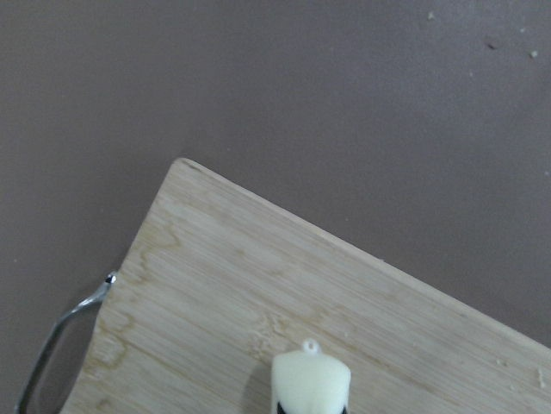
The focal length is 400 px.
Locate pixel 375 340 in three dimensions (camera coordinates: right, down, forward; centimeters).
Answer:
(4.3, 5.8, 17.2)

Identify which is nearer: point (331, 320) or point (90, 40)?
point (331, 320)

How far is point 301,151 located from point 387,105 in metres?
0.05

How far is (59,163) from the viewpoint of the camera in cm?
20.0

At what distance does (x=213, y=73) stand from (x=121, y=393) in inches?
6.04

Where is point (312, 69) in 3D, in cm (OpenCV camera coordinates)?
(1.7, -6.5, 19.1)

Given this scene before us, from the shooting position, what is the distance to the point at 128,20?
0.20 meters

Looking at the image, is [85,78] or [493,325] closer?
[493,325]

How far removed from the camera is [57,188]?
0.20 m

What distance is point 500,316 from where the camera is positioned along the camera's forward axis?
184 mm

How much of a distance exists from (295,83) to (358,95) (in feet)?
0.10

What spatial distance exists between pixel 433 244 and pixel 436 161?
0.128 feet

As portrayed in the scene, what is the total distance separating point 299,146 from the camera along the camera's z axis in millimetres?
191

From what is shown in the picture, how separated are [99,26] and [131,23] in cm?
1.6

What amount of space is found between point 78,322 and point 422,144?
18.6 cm

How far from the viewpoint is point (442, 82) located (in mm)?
187

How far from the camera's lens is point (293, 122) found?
19.2 centimetres

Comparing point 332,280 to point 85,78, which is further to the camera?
point 85,78

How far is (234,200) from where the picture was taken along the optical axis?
0.581 feet

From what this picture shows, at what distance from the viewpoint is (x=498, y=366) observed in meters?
0.17

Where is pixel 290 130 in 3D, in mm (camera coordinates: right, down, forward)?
(7, -36, 192)
